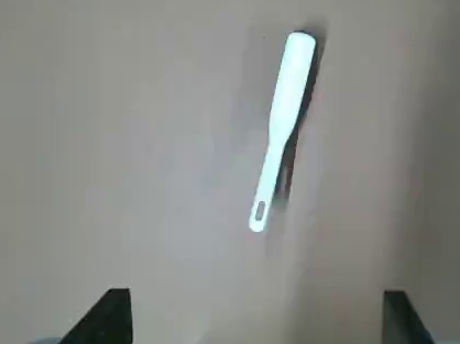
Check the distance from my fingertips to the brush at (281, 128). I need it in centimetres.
44.1 cm.
